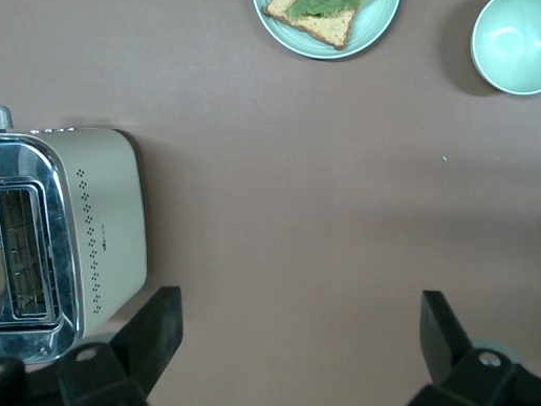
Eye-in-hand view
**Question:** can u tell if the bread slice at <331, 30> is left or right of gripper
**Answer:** right

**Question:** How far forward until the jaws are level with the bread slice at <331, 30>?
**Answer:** Something like 395 millimetres.

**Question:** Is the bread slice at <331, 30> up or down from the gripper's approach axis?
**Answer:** Move the gripper up.

